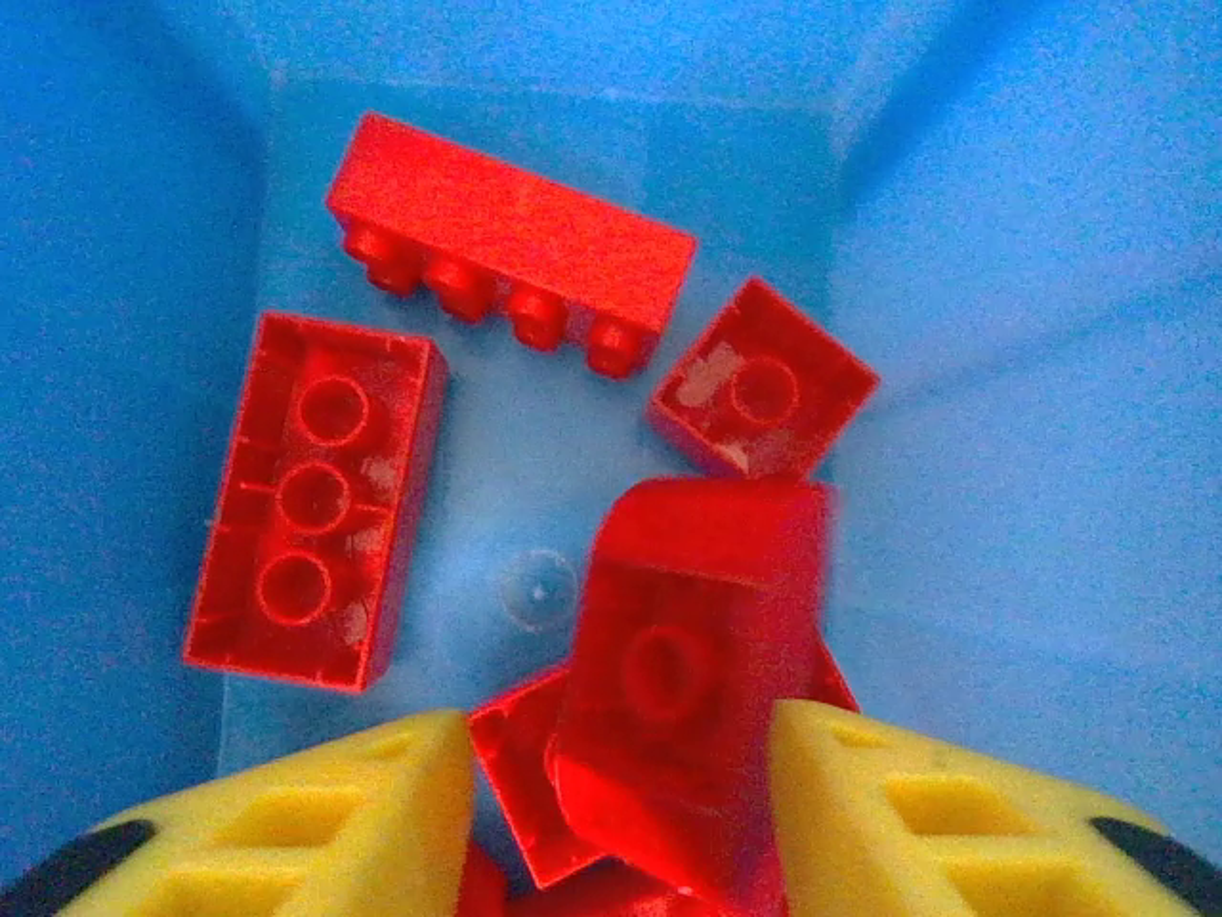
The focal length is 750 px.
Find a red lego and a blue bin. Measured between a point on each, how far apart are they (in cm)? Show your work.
Red lego: pixel (302, 577), depth ≈ 13.7 cm
Blue bin: pixel (978, 182), depth ≈ 11.2 cm
Gap in the image plane ≈ 12.9 cm
Depth gap = 13.7 - 11.2 = 2.5 cm
Distance = √(gap in the image plane² + depth gap²) = √(12.9² + 2.5²) = 13.1 cm
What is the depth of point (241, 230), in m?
0.149
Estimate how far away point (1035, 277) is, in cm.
9.9
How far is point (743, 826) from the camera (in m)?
0.085
